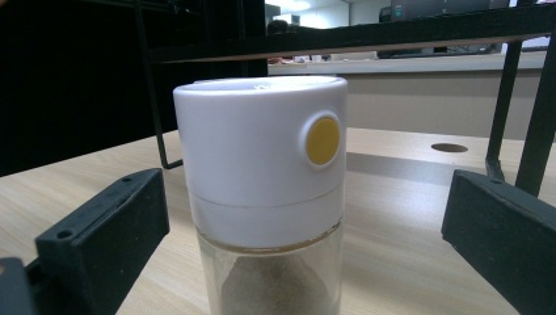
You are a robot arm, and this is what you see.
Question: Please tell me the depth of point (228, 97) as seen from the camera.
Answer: 7.9 cm

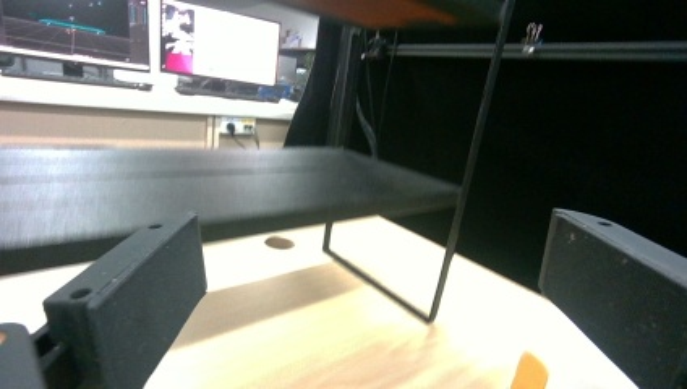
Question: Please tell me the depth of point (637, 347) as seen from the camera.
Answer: 8.2 cm

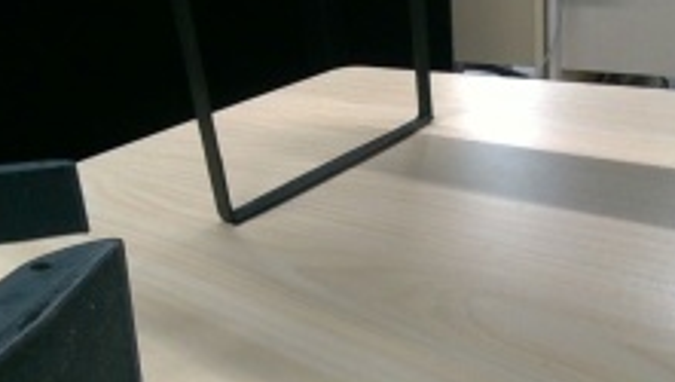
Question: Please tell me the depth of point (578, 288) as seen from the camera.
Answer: 33.1 cm

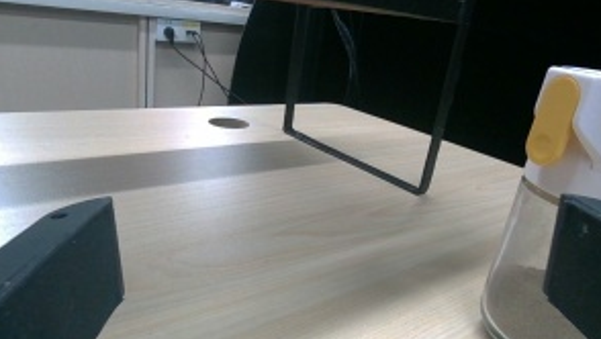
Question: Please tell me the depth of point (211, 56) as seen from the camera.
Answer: 186.0 cm

